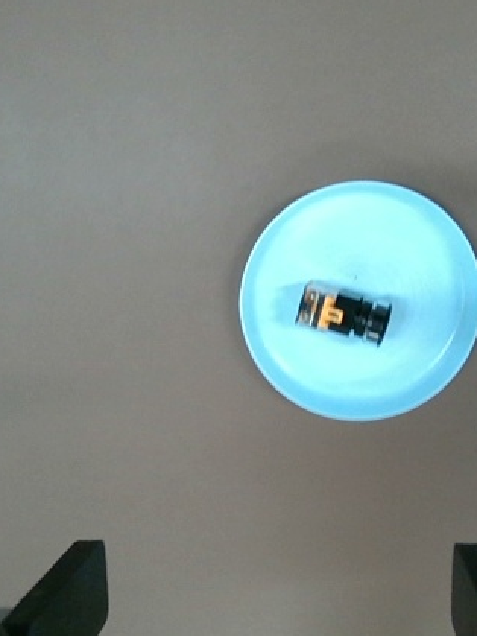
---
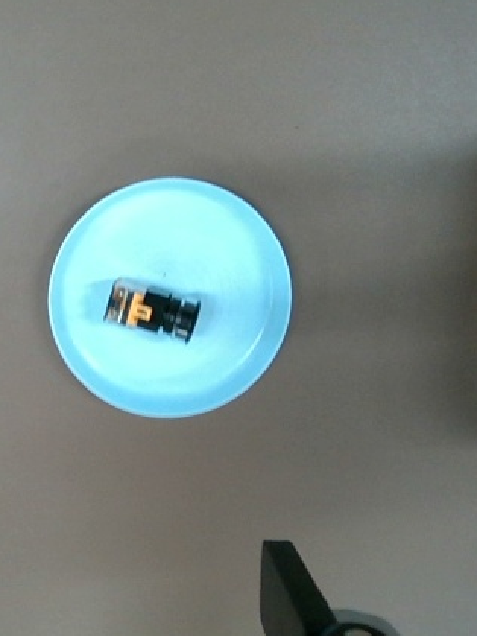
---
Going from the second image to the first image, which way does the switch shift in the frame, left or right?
right
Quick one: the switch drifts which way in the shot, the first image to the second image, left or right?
left
